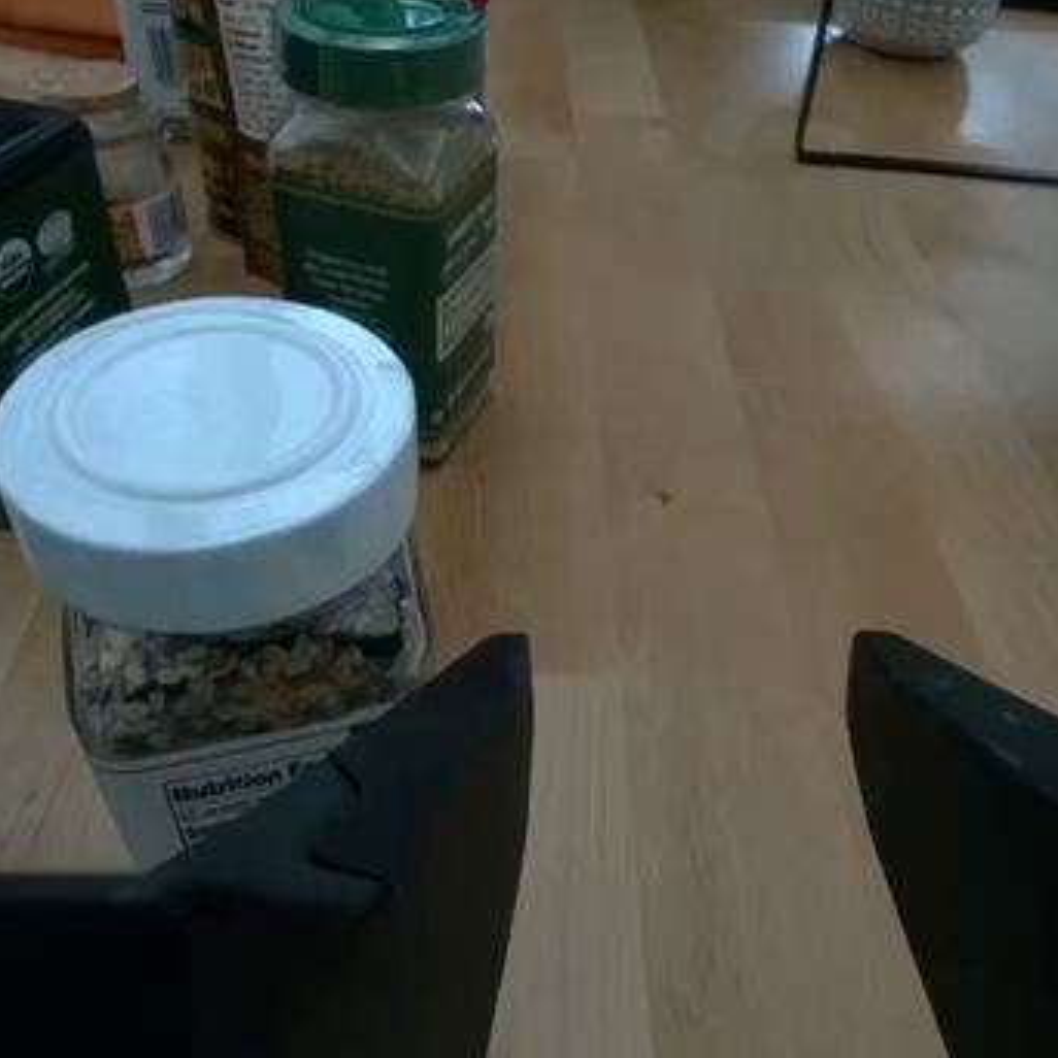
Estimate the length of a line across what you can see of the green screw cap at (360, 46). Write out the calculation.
Physical size: about 4.1 cm
Opposite edges: (283, 46), (481, 46)
Size in the image = 481 - 283 = 198 px
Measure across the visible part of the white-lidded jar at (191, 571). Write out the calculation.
Physical size: about 3.8 cm
Opposite edges: (67, 612), (417, 498)
Size in the image = sqrt((417 - 67)^2 + (612 - 498)^2) = 368 px
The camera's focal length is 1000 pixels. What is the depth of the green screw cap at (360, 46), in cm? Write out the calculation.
Depth = focal length * physical size / size in the image = 1000 * 4.1 / 198 = 20.7 cm
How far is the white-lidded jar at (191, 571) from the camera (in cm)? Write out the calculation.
Depth = focal length * physical size / size in the image = 1000 * 3.8 / 368 = 10.3 cm
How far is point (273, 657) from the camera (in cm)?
11.2
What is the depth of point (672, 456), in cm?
28.1
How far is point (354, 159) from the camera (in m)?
0.22
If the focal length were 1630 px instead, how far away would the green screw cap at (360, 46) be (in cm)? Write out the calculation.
Depth = focal length * physical size / size in the image = 1630 * 4.1 / 198 = 33.8 cm
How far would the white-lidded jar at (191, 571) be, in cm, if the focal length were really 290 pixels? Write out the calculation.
Depth = focal length * physical size / size in the image = 290 * 3.8 / 368 = 3.0 cm
